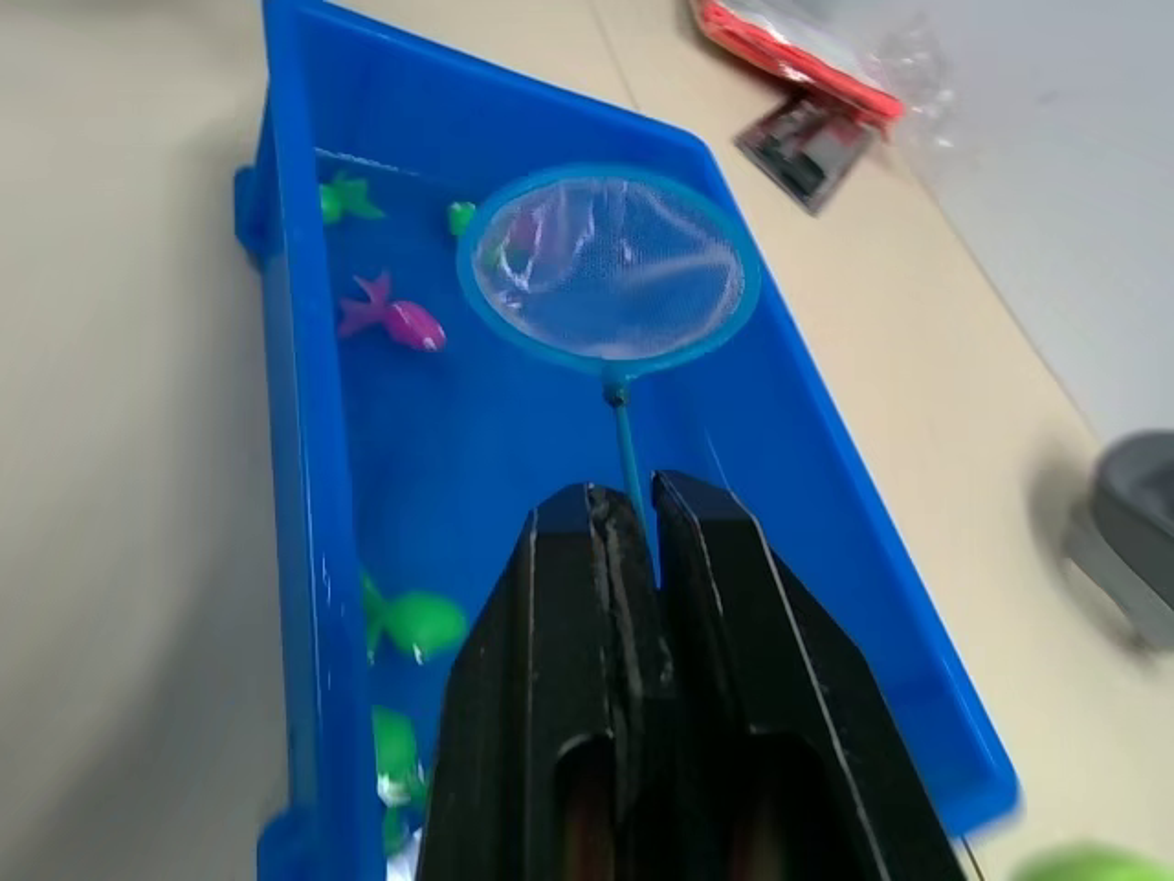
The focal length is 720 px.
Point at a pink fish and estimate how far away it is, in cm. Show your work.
Location: (406, 320)
Opposite edges: (341, 301), (432, 316)
Size in pixels = sqrt((432 - 341)^2 + (316 - 301)^2) = 92 px
Physical size: about 3.3 cm
Depth = focal length * physical size / size in pixels = 720 * 3.3 / 92 = 25.8 cm
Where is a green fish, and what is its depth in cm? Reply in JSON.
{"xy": [343, 197], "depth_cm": 28.5}
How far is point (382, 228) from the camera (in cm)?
28.8
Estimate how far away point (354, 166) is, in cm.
29.4
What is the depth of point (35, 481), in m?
0.197
